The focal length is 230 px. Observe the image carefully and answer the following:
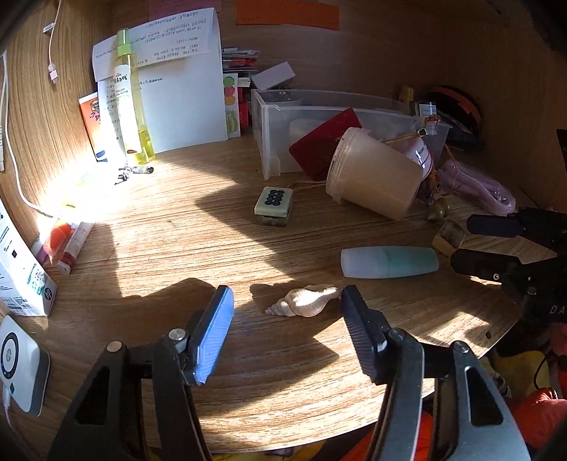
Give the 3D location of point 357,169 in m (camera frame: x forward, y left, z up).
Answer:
(0.155, -0.053, 0.045)

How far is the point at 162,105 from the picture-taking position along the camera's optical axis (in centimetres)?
27.1

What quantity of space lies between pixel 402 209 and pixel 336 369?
0.401ft

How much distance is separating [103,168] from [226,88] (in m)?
0.214

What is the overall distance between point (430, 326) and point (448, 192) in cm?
19.6

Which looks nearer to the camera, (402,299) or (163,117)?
(402,299)

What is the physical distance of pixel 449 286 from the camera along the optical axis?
0.126 meters

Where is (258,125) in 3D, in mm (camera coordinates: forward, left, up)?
(265, 32, 133)

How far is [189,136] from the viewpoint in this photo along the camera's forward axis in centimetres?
31.6

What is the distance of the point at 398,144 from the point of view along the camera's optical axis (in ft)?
0.629

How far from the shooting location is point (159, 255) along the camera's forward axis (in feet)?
0.500

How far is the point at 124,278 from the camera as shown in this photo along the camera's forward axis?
0.442 feet

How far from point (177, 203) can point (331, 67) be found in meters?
0.419

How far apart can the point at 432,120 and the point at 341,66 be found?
301mm

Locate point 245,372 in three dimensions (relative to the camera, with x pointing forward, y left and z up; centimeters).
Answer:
(9.4, 1.9, -6.9)

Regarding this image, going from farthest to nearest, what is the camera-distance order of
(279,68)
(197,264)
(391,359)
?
(279,68) > (197,264) > (391,359)

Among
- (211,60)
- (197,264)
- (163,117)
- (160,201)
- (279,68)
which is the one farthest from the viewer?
(279,68)

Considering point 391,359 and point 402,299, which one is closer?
point 391,359

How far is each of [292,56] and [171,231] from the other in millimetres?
412

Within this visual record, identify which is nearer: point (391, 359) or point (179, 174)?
point (391, 359)

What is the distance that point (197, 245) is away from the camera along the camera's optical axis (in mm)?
161

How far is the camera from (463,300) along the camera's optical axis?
0.115 meters

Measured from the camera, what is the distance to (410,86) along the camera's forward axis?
421mm
